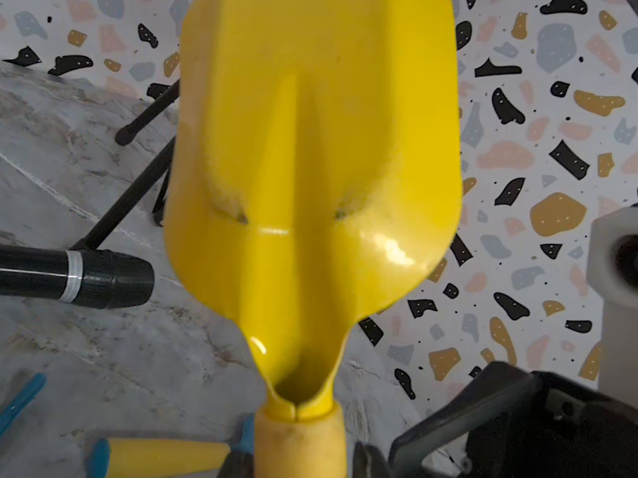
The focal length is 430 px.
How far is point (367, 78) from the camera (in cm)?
8.0
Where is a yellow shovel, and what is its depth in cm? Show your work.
Pixel: (311, 208)
Endpoints: (175, 269), (426, 275)
Apparent span = √((426 − 175)² + (275 − 269)²) = 251 px
Real span ≈ 4.5 cm
Distance from the camera = focal length × real span ÷ apparent span = 430 × 4.5 ÷ 251 = 7.7 cm
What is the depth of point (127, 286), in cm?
34.2
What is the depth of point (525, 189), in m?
0.617
